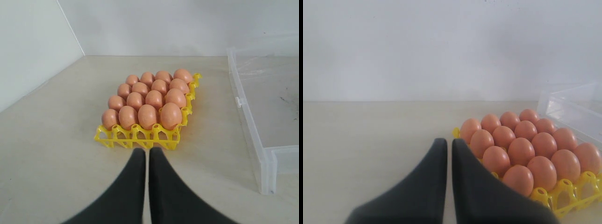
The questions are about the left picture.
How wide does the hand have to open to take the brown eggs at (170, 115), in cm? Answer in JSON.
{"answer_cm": 4.3}
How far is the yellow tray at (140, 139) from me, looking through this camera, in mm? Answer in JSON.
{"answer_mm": 463}
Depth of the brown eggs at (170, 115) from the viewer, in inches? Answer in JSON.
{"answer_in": 17.7}
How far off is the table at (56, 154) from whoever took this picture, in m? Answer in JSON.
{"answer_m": 0.555}
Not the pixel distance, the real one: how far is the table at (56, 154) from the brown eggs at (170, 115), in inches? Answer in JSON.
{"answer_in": 11.8}
